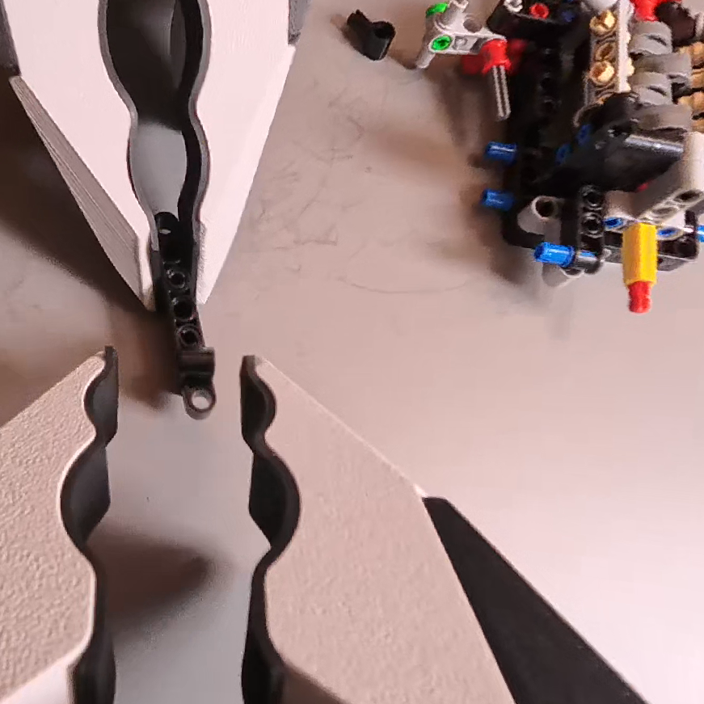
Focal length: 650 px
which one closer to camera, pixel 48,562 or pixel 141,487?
pixel 48,562
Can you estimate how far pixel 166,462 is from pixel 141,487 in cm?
0.9
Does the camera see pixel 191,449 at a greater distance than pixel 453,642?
yes
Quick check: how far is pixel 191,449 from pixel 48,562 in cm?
9.5
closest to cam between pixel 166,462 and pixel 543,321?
pixel 166,462
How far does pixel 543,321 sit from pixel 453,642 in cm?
15.2
